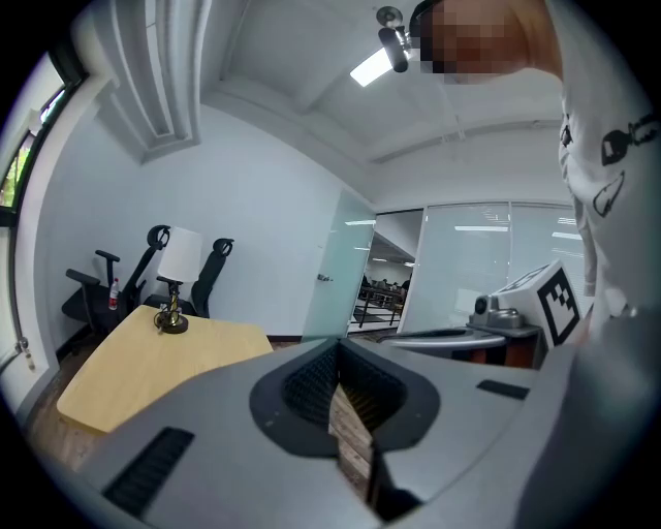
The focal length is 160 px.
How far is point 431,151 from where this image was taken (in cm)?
202.5

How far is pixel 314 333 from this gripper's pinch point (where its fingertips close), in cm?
229.8

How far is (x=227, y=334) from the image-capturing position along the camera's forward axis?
0.566 metres

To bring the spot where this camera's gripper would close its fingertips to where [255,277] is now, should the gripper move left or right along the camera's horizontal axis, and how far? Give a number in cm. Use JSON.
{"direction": "left", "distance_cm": 89.2}

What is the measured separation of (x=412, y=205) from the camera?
216.9cm

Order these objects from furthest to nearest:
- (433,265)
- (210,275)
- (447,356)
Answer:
(433,265) → (210,275) → (447,356)

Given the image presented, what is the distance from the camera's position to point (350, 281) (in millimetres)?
2513

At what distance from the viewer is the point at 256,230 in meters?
1.610

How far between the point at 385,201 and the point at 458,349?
2868mm

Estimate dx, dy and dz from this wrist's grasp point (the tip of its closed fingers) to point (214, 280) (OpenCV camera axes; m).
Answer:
(-0.956, 0.079, 0.949)

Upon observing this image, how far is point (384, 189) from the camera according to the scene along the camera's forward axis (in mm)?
2637

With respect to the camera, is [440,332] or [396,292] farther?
[396,292]

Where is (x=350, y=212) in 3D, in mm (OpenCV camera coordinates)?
(261, -815, 2393)

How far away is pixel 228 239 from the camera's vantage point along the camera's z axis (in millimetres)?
1175

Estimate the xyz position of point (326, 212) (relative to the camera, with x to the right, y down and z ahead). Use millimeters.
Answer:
(-101, -727, 2137)

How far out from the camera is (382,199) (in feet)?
8.649

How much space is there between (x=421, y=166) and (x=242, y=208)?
106.87 inches

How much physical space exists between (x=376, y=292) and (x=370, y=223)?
1.743m

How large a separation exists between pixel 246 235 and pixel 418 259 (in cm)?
213.7

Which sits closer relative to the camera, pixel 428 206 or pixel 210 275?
pixel 210 275

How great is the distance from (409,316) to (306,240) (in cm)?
166.7

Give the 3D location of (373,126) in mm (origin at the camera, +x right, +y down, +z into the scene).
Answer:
(643, -2256, 2037)

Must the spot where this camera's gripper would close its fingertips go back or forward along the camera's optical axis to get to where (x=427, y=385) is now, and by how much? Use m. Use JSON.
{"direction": "back", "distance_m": 0.064}

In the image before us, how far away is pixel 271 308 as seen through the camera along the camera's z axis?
70.24 inches

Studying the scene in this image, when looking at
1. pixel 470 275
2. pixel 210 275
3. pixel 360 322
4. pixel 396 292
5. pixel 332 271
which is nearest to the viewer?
pixel 210 275

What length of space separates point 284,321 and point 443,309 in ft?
6.408

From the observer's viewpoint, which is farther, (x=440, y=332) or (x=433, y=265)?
(x=433, y=265)
